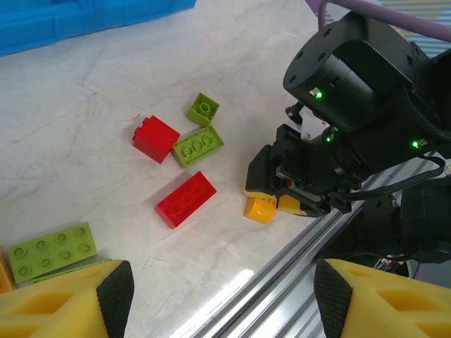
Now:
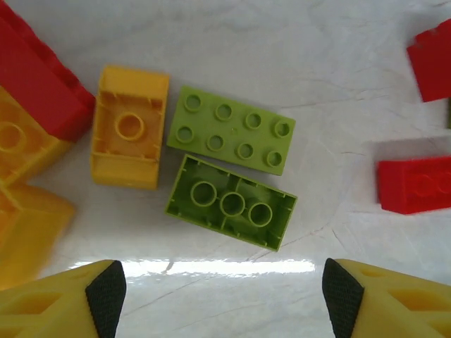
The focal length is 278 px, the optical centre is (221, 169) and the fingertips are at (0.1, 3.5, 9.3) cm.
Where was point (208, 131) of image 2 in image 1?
[37, 260]
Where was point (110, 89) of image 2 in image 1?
out of view
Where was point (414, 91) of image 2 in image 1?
[152, 162]
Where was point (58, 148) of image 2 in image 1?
out of view
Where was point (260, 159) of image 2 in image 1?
[78, 253]
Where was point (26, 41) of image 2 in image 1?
out of view
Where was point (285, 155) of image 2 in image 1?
[92, 241]
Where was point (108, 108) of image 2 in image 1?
out of view
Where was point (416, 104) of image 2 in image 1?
[157, 167]
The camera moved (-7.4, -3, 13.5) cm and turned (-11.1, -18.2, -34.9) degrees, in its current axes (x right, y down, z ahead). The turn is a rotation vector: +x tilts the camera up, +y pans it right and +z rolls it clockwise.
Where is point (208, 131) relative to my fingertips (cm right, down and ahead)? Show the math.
In image 1: (37, 260)
Lens distortion: small
With the camera's turn undone = (37, 260) rotated by (11.1, 18.2, 34.9) degrees = (141, 119)
Disparity in x = 141 - 208 = -67 px
Pixels from centre = 141 - 221 = -80 px
Depth = (focal length * move right - pixels from centre * move ahead) / disparity = (278 * (-7.4) - (-80) * 13.5) / (-67) = (-2057.2 - (-1080)) / (-67) = -977.2 / (-67) = 14.6 cm
Right of the camera = (x - centre x) * depth / focal length = (208 - 221) * 14.6 / 278 = -0.7 cm
Down from the camera = (y - centre y) * depth / focal length = (131 - 169) * 14.6 / 278 = -2.0 cm
From the fingertips = (right, down, depth) - fingertips = (-0.7, -2.0, 14.6) - (0.1, 3.5, 9.3) = (-0.8, -5.5, 5.3) cm
Would the fingertips close on that exact spot? no
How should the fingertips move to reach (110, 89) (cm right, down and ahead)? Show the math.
In image 1: out of view, so can't triangulate
Estimated depth ≈ 12.8 cm
Right of the camera = (x - centre x) * depth / focal length = (110 - 221) * 12.8 / 278 = -5.1 cm
Down from the camera = (y - centre y) * depth / focal length = (89 - 169) * 12.8 / 278 = -3.7 cm
From the fingertips = (right, down, depth) - fingertips = (-5.1, -3.7, 12.8) - (0.1, 3.5, 9.3) = (-5.2, -7.2, 3.5) cm
Would the fingertips close on that exact spot? no
